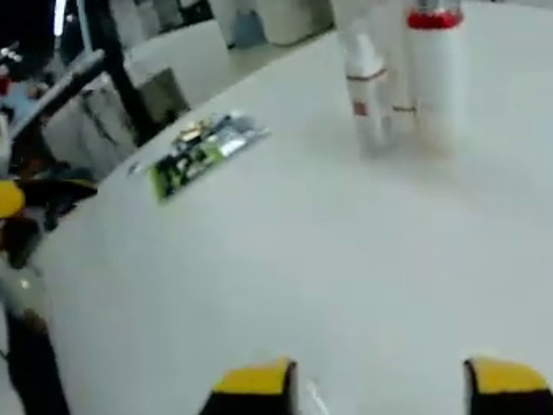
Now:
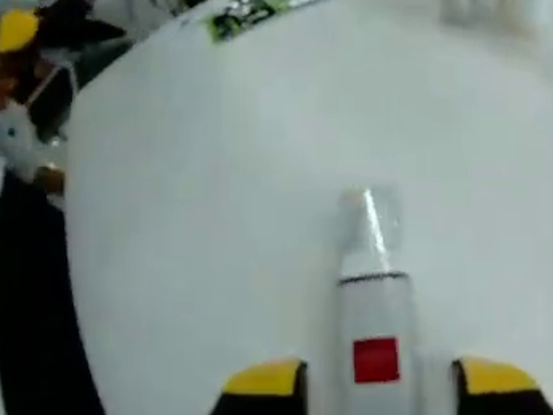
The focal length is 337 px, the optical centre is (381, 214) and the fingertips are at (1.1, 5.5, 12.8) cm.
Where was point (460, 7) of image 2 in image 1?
[377, 139]
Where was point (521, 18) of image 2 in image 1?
[436, 140]
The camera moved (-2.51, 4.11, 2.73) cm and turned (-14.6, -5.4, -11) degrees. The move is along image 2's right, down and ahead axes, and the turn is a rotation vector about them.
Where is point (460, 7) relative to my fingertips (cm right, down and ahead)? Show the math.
In image 1: (377, 139)
Lens distortion: too large to triangulate
Estimated depth ≈ 24.5 cm
Right of the camera ≈ 6.8 cm
Down from the camera ≈ -17.9 cm
Offset = (right, down, depth) - fingertips = (6.8, -17.9, 24.5) - (1.1, 5.5, 12.8) = (5.7, -23.4, 11.7) cm
Between the fingers? no
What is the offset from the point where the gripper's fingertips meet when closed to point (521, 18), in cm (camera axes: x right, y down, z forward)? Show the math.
In image 1: (436, 140)
Lens distortion: too large to triangulate
Estimated depth ≈ 22.8 cm
Right of the camera ≈ 11.7 cm
Down from the camera ≈ -16.3 cm
Offset = (right, down, depth) - fingertips = (11.7, -16.3, 22.8) - (1.1, 5.5, 12.8) = (10.6, -21.8, 10.0) cm
Between the fingers? no
